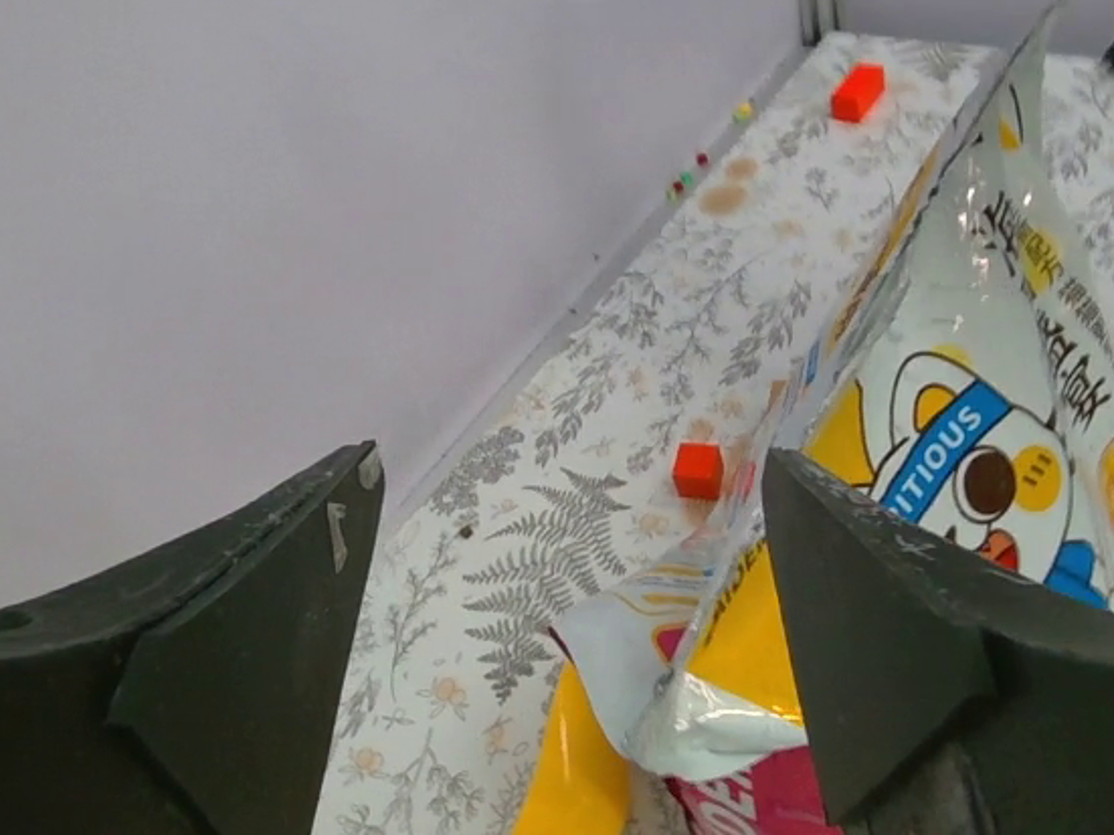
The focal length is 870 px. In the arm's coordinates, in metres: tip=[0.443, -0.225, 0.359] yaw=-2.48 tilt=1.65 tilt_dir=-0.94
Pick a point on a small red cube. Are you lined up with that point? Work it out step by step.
Small red cube: at (698, 470)
Spot straight below the gripper: (696, 714)
Error right in the picture ≈ -0.017 m
Error up in the picture ≈ 0.232 m
Picture right, in the arm's axes = (cos(yaw), sin(yaw)) = (cos(-2.48), sin(-2.48)) = (-0.789, -0.614)
Picture up, in the arm's axes = (-sin(yaw), cos(yaw)) = (0.614, -0.789)
Move = error right · picture right + error up · picture up = -0.017 · (-0.789, -0.614) + 0.232 · (0.614, -0.789) = (0.156, -0.173) m
New position = tip + move = (0.443, -0.225) + (0.156, -0.173) = (0.599, -0.398) m
Length of the move = √(0.156² + (-0.173)²) = 0.233 m
Lined up (within 0.02 m)? 0.233 ≥ 0.02, so no
